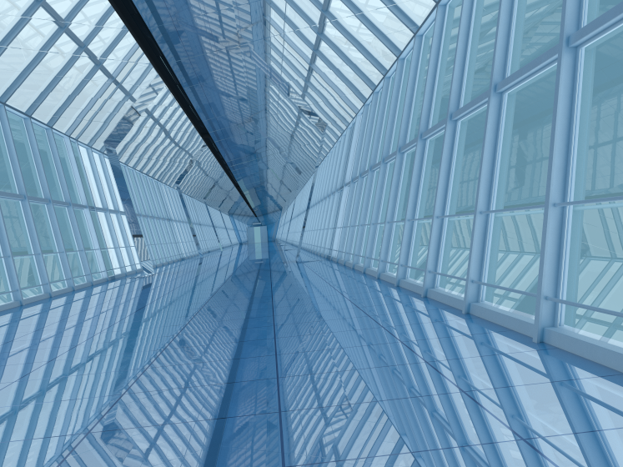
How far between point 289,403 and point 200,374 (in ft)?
4.51

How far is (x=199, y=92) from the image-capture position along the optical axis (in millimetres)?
13570

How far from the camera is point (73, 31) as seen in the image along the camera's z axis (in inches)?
362

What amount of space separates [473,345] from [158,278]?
1664cm

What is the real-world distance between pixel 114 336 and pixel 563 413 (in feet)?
19.0

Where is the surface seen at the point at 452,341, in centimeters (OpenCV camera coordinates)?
(110, 78, 609)

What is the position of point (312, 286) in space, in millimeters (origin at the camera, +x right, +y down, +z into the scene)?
(15, 844, 13239)

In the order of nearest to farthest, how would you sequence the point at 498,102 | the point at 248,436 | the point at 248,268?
1. the point at 248,436
2. the point at 498,102
3. the point at 248,268

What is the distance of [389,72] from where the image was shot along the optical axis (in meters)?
17.1

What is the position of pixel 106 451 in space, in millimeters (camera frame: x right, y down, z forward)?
(-971, 968, 3874)

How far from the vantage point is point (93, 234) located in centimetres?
2325

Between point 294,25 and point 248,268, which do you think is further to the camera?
point 248,268

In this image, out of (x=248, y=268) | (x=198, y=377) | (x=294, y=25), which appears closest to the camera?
(x=198, y=377)

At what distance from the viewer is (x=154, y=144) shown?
22686 mm

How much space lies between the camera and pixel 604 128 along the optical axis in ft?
105

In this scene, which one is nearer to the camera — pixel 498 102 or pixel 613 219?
pixel 498 102

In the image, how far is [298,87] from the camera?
15888mm

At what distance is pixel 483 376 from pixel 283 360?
1.73 meters

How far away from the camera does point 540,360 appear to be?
504 centimetres

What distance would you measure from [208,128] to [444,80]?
38.5 ft

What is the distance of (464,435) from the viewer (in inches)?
140

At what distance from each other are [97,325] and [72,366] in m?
3.32

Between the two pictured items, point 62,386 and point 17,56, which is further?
point 17,56
